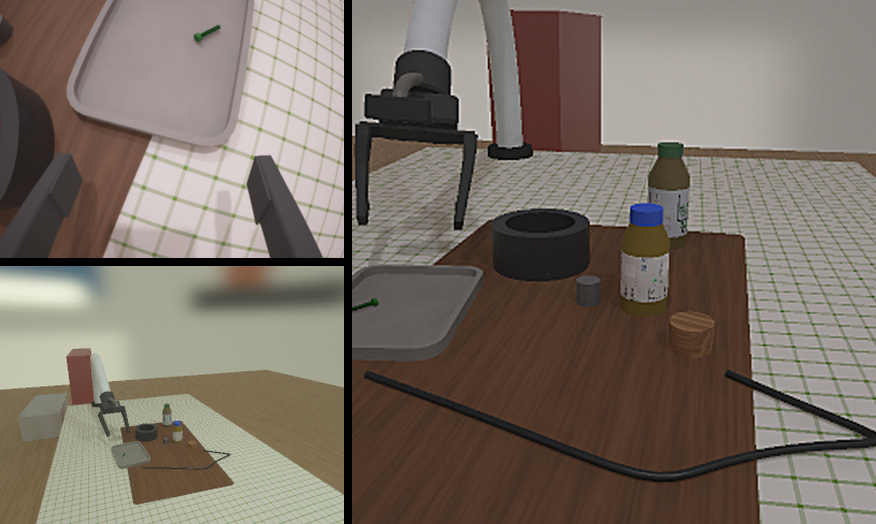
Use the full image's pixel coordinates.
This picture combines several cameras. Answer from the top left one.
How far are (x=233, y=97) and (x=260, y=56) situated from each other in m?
0.057

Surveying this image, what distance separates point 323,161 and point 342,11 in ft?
0.710

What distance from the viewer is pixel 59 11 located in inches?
6.68

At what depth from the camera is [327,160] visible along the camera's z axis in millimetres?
160

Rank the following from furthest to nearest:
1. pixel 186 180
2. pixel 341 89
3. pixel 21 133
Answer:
1. pixel 341 89
2. pixel 186 180
3. pixel 21 133

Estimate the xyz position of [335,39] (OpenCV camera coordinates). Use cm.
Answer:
(18.9, -10.6, 18.5)

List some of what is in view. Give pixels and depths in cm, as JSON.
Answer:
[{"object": "tray", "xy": [165, 68], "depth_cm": 16.1}, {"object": "bolt", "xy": [204, 33], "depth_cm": 16.2}]

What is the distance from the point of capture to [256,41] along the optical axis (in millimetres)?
175

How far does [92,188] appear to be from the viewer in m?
0.146

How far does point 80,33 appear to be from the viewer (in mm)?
166

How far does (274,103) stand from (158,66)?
100 mm

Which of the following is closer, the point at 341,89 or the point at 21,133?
the point at 21,133

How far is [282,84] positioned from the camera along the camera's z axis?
16.9cm

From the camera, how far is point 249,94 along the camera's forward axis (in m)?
0.166

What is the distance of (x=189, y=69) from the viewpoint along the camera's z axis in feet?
0.530

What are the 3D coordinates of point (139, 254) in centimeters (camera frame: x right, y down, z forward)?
(-2.5, 9.4, 14.1)

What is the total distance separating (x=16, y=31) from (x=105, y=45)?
0.108 meters
